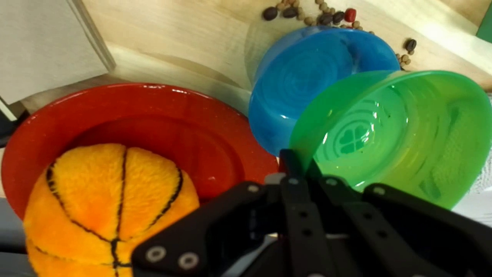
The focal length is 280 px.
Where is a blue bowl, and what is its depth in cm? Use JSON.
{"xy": [308, 80], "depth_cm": 24.5}
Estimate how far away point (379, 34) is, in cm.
23.7
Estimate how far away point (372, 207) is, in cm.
10.1
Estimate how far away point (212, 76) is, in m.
0.237
